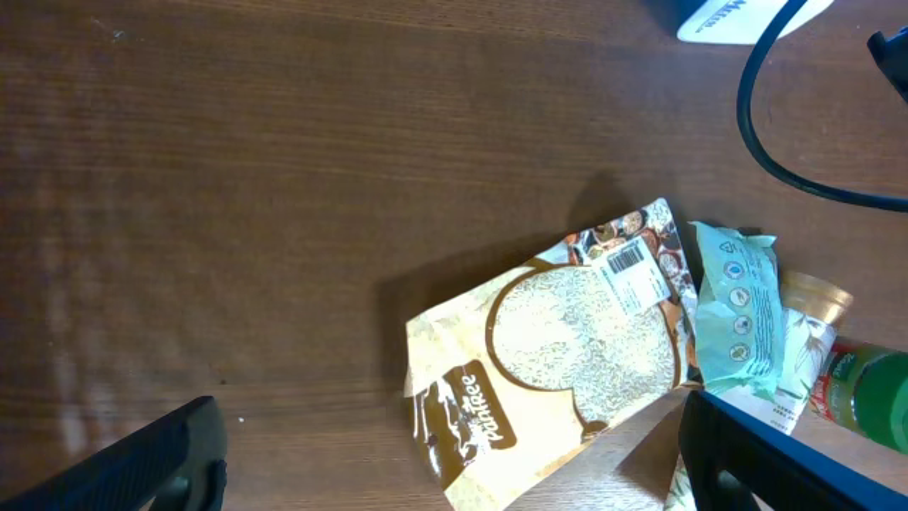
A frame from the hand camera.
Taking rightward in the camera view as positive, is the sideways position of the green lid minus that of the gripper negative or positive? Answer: positive
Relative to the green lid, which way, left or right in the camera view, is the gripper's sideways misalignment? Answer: left
